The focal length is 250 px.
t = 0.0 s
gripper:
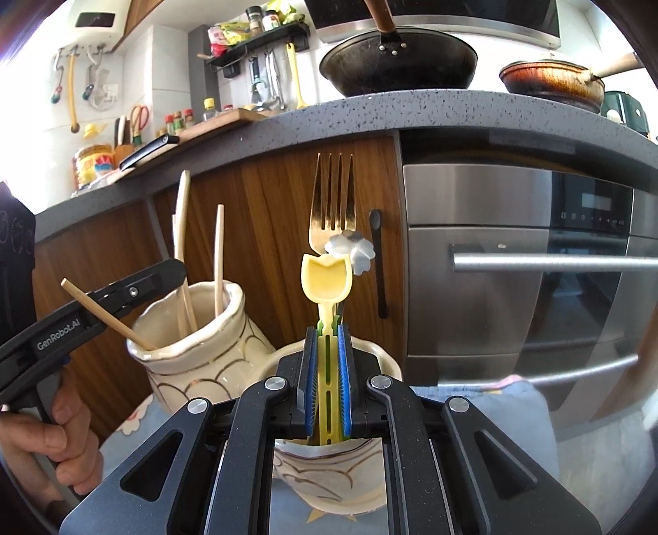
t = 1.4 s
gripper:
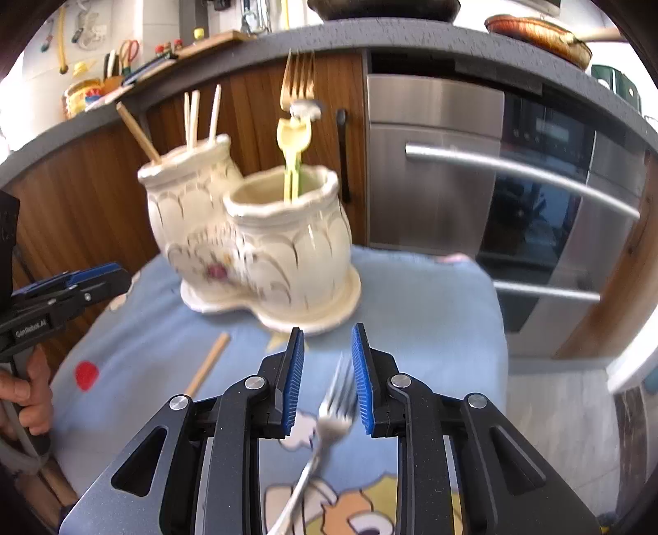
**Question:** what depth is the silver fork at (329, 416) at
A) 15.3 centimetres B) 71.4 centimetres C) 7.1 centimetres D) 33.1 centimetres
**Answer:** A

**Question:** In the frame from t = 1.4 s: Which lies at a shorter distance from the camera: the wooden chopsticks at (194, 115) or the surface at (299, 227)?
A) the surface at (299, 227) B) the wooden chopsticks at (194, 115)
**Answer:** A

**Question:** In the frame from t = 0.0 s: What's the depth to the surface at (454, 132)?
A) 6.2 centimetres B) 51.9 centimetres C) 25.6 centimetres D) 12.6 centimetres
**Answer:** C

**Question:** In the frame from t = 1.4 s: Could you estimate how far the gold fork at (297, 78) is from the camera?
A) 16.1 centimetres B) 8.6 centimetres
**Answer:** A

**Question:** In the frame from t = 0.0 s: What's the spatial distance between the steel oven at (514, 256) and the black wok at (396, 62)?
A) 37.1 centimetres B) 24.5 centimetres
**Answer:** A

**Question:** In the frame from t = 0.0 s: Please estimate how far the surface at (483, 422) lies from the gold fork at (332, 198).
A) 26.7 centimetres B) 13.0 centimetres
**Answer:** B

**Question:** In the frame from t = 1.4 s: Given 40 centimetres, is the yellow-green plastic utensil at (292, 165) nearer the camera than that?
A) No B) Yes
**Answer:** B

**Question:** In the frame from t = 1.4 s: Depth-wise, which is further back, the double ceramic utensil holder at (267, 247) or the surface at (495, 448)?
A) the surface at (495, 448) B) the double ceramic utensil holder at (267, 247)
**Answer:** B

